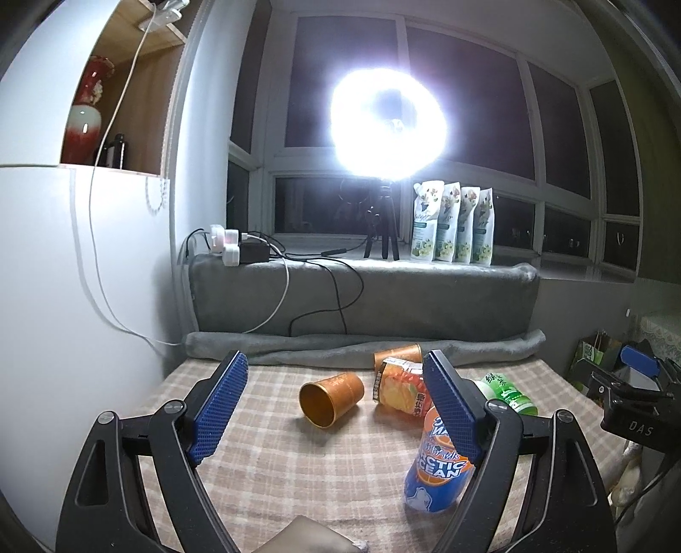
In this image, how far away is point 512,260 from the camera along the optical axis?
1271 millimetres

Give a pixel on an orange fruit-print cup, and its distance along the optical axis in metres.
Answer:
(402, 391), 0.347 metres

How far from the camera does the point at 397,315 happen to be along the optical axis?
21.05 inches

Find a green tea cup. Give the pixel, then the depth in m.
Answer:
[509, 394], 0.304 m

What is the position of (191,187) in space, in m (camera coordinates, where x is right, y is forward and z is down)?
(-0.365, 0.559, -0.244)

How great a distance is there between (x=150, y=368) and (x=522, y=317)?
867 mm

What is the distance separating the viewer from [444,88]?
1075mm

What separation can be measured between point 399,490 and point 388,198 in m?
0.574

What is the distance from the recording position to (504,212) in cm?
124.7

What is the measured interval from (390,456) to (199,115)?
827 mm

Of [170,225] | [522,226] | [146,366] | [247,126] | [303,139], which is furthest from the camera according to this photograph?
[522,226]

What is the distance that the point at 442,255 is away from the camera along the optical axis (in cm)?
69.6

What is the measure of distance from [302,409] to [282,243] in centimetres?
99.5

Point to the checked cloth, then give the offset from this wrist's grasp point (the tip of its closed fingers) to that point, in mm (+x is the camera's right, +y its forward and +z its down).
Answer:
(273, 468), offset (-77, 128, 193)

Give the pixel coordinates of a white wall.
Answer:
(64,298)

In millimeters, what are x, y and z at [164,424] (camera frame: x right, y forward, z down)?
(-54, 61, 44)

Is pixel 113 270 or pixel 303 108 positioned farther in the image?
pixel 303 108

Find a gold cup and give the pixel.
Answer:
(331, 399)

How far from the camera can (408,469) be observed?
262 millimetres

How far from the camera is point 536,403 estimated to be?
34.0cm

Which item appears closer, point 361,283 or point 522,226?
point 361,283

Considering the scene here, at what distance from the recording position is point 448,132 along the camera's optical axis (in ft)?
3.732
